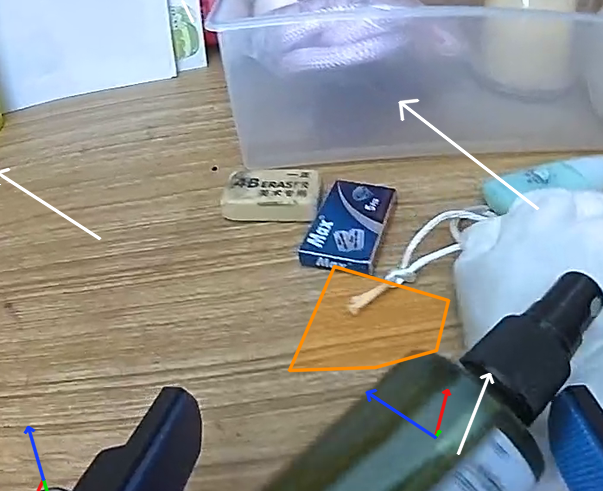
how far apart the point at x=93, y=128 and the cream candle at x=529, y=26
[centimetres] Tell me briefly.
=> My estimate is 24.5 cm.
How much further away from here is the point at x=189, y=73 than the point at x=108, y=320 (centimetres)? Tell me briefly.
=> Depth difference is 16.3 cm.
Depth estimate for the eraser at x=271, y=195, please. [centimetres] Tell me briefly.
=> 21.4 cm or so.
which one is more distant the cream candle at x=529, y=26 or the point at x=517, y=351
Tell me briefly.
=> The cream candle at x=529, y=26 is farther.
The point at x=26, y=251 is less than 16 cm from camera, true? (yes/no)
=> no
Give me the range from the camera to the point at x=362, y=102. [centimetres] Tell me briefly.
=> That's 22.3 cm.
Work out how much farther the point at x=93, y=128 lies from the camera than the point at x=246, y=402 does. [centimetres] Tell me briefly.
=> Roughly 14.5 cm.
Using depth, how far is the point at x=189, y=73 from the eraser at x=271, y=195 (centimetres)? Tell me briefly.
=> 17.8 cm
